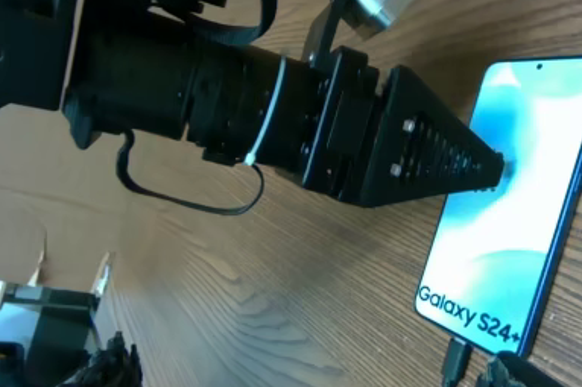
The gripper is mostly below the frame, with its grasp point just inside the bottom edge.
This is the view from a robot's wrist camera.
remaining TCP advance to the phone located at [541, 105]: 18.6 cm
